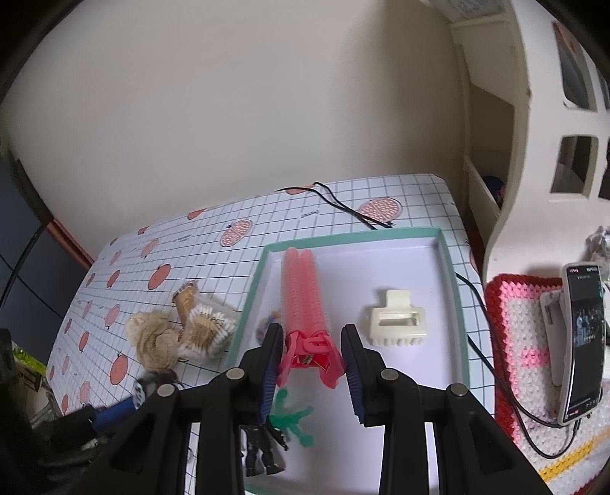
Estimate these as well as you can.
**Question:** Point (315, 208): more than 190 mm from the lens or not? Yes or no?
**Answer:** yes

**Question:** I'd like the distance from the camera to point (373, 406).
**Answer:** 66 mm

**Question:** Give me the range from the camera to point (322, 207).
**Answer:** 387 mm

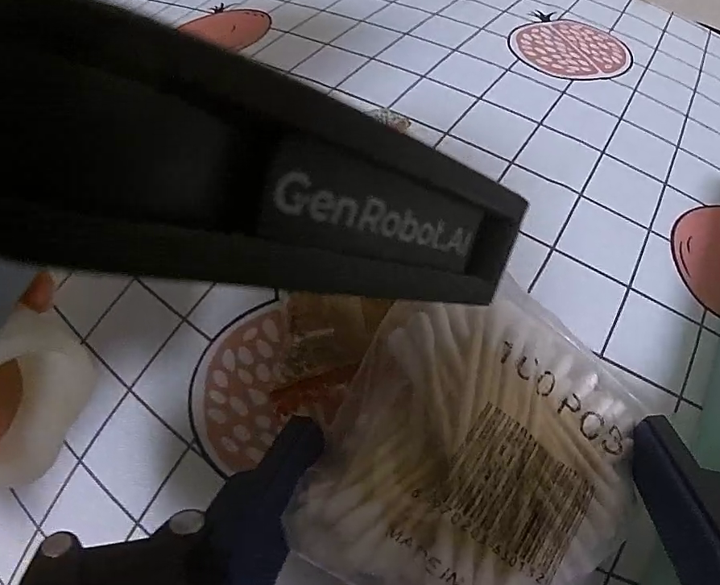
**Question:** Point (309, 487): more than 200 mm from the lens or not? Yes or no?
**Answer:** no

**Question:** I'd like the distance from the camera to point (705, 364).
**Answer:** 129 mm

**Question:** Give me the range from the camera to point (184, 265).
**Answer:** 39 mm

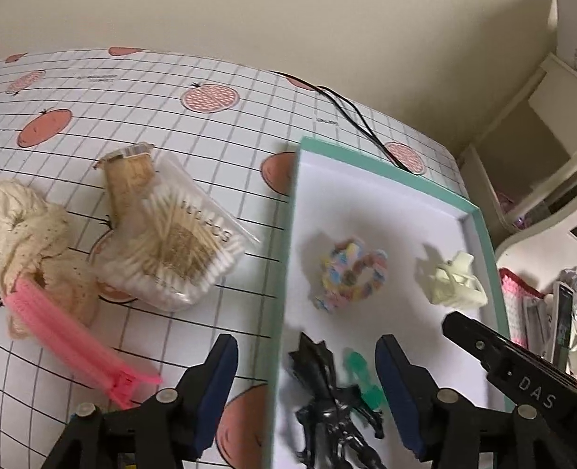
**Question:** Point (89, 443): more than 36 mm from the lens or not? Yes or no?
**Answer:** yes

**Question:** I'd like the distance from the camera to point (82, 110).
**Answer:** 242 mm

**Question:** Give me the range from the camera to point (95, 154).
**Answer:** 217 mm

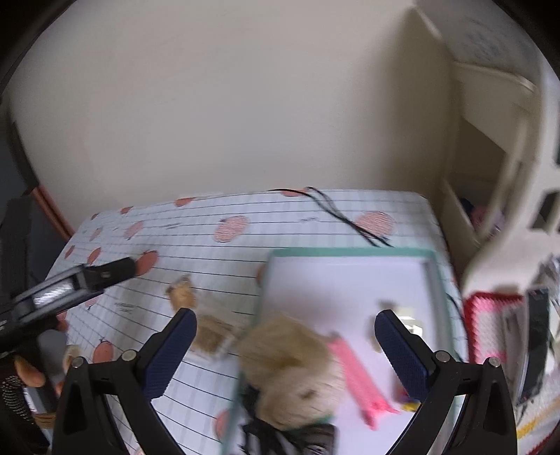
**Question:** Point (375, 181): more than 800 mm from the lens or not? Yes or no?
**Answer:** no

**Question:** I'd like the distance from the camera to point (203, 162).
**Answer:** 512 mm

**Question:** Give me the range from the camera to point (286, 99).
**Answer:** 362 mm

